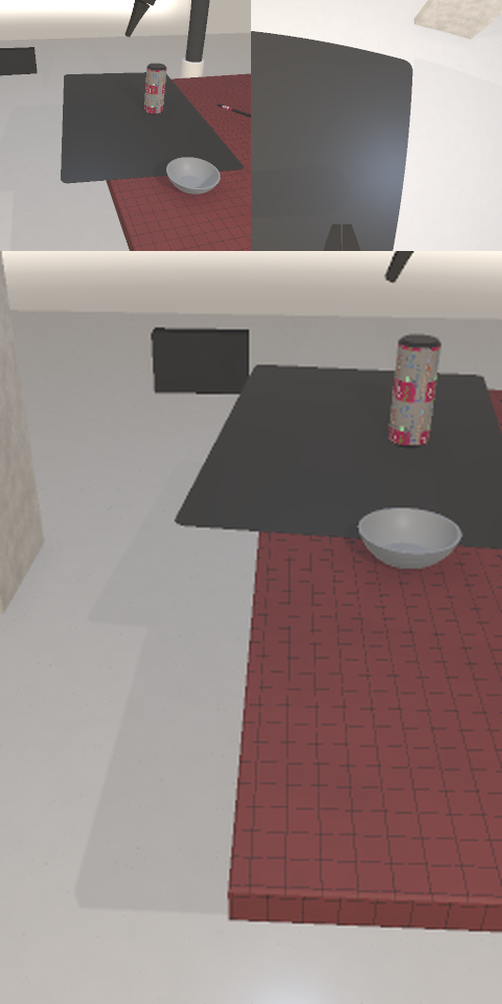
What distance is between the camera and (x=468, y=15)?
4.074 ft

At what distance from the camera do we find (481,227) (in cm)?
127.5

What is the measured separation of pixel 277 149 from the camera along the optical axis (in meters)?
0.277

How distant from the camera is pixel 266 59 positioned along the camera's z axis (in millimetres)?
292

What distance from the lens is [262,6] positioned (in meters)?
1.121

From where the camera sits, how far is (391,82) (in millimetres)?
339

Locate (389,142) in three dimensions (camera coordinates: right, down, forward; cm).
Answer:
(1.7, 2.2, 32.2)

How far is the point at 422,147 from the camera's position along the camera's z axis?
1.238 metres

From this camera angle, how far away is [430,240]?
45.87 inches

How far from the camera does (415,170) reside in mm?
1205
